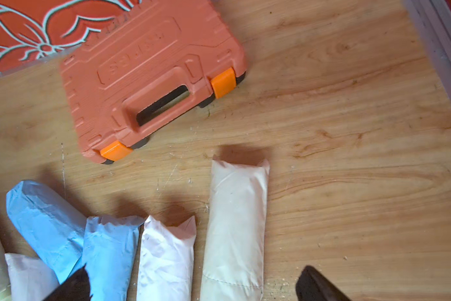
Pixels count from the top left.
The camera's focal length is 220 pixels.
To reach the orange plastic case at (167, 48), how far do I go left or right, up or down, forward or back?
[1] right 0.045 m / down 0.076 m / forward 0.286 m
[2] right 0.045 m / up 0.076 m / forward 0.286 m
[3] left 0.045 m / up 0.076 m / forward 0.286 m
[4] left 0.045 m / down 0.076 m / forward 0.286 m
[3]
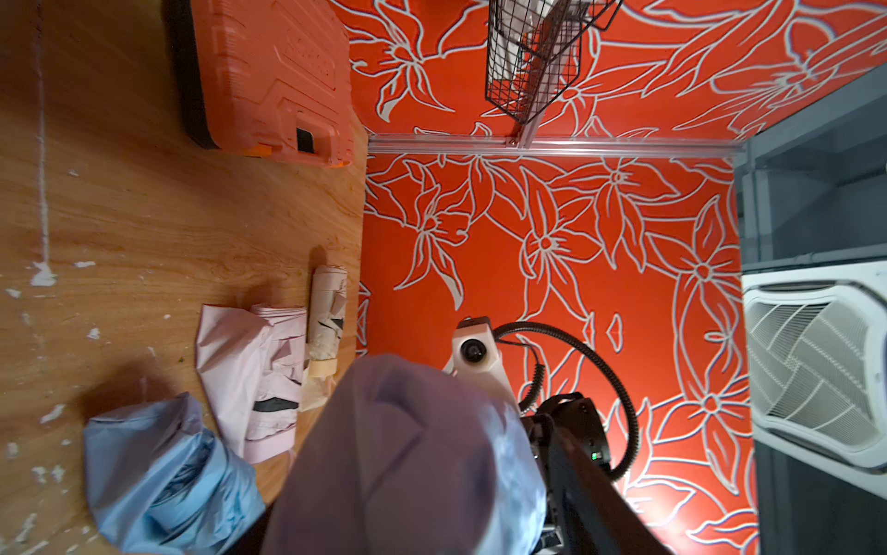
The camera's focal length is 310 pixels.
To reach the fabric at (173, 498), how far do I go left or right, up or down, forward or back?
[1] right 0.194 m / up 0.146 m / forward 0.065 m
[2] left 0.194 m / down 0.146 m / forward 0.065 m
[3] left 0.194 m / up 0.146 m / forward 0.065 m
[4] right 0.194 m / down 0.146 m / forward 0.065 m
[2]
